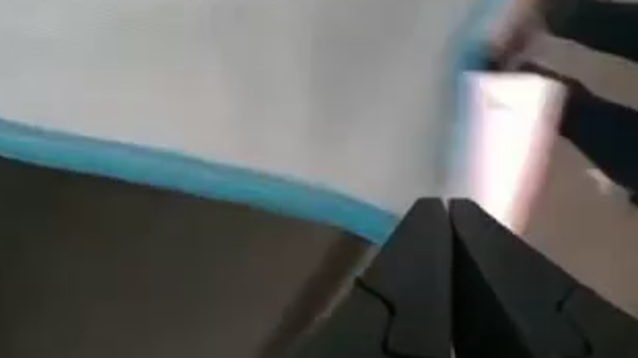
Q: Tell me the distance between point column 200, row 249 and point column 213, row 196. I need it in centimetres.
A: About 1.2 centimetres
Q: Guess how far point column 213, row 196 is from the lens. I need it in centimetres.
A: About 13.0 centimetres
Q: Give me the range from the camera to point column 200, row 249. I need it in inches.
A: About 5.3 inches
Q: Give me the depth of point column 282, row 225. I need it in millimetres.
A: About 136 millimetres
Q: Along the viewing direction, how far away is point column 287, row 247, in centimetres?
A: About 13.9 centimetres
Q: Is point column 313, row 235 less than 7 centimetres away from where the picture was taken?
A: Nope
